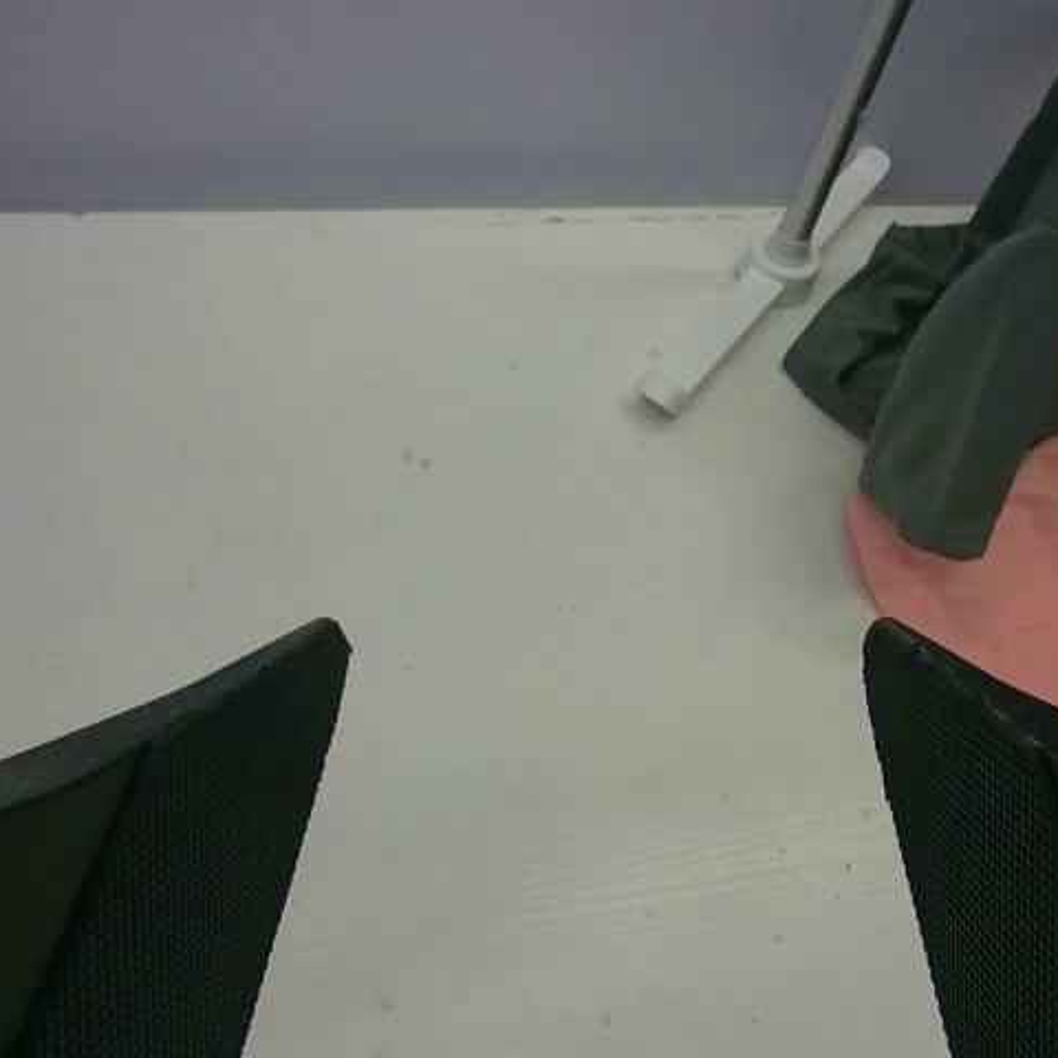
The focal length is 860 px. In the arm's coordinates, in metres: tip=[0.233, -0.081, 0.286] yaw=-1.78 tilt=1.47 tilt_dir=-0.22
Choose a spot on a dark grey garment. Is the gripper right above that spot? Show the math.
Dark grey garment: pixel (940, 358)
Going straight down, the gripper lands at: (530, 968)
Gap right in the picture ≈ 0.178 m
Gap up in the picture ≈ 0.254 m
Picture right, in the arm's axes = (cos(yaw), sin(yaw)) = (cos(-1.78), sin(-1.78)) = (-0.208, -0.978)
Picture up, in the arm's axes = (-sin(yaw), cos(yaw)) = (0.978, -0.208)
Move = gap right · picture right + gap up · picture up = 0.178 · (-0.208, -0.978) + 0.254 · (0.978, -0.208) = (0.211, -0.227) m
Goal = tip + move = (0.233, -0.081) + (0.211, -0.227) = (0.444, -0.308) m
Distance to move = √(0.211² + (-0.227)²) = 0.310 m
Lined up (within 0.02 m)? 0.310 ≥ 0.02, so no
